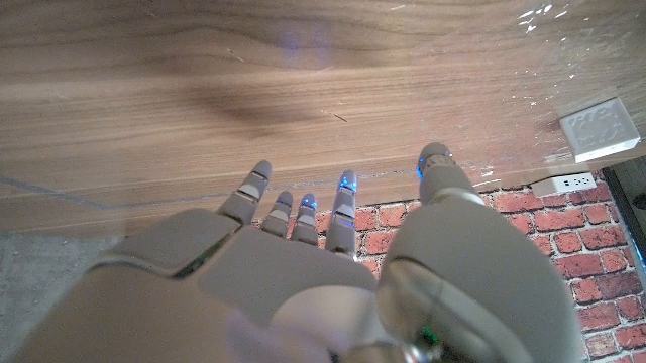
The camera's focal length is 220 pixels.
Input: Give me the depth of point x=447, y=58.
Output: About 17.5 centimetres
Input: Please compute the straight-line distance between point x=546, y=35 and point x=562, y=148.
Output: About 39.7 centimetres
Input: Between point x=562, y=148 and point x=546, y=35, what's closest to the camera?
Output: Point x=546, y=35
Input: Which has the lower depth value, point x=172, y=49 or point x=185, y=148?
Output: Point x=172, y=49
